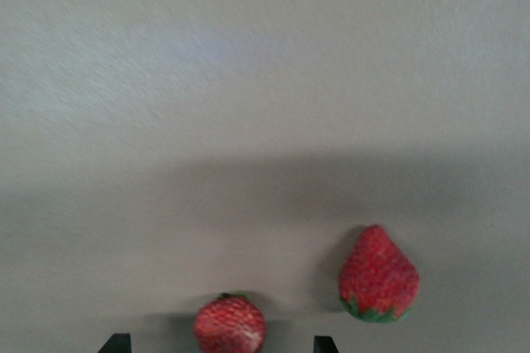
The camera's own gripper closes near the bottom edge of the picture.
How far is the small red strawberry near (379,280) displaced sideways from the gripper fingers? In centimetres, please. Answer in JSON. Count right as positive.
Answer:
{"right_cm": 6}
